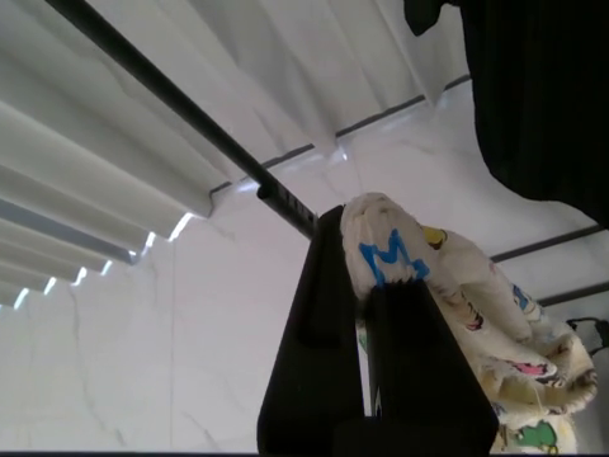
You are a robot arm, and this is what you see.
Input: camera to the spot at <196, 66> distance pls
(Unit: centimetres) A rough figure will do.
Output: 116 centimetres
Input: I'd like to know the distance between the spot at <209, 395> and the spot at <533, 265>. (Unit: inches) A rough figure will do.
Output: 41 inches
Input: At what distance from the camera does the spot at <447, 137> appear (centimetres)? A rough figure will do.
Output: 129 centimetres
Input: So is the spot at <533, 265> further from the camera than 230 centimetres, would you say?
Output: nope
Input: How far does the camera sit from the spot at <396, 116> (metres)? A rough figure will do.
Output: 1.41 metres
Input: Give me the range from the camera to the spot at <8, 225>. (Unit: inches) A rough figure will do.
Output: 57 inches
